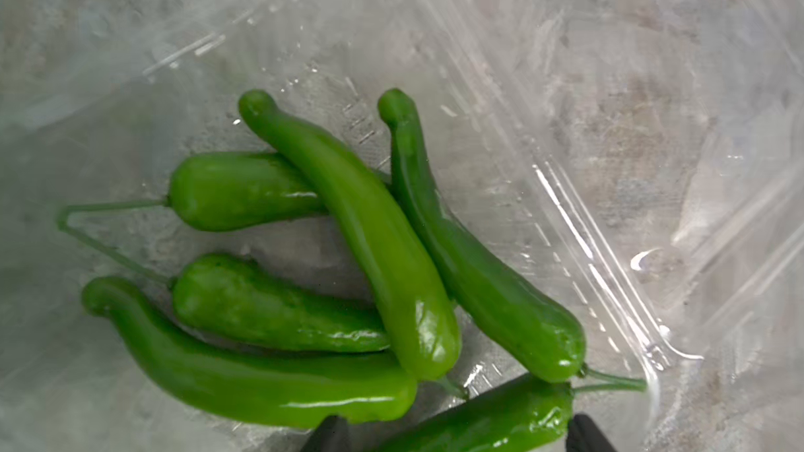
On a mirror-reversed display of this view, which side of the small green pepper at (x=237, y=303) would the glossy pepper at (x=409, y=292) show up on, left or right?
Left

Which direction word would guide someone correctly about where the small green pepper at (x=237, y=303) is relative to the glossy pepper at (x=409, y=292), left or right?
Left

